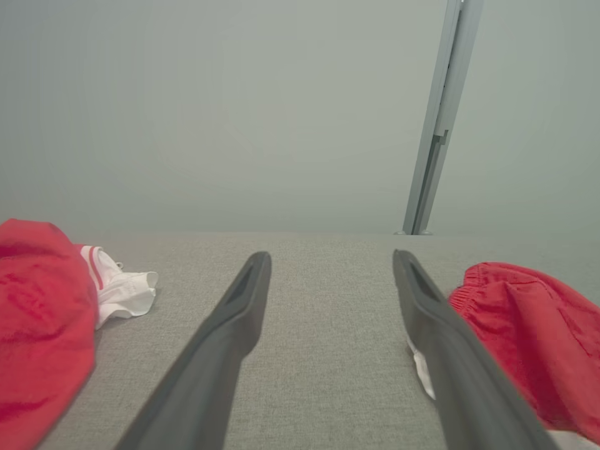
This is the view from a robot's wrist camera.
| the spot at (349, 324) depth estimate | 11 in |
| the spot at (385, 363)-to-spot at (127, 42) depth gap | 14 in |
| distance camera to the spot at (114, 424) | 8 in |
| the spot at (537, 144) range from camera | 27 in |
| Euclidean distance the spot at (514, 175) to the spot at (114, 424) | 35 in |
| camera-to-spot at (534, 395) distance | 7 in |
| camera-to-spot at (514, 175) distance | 28 in |
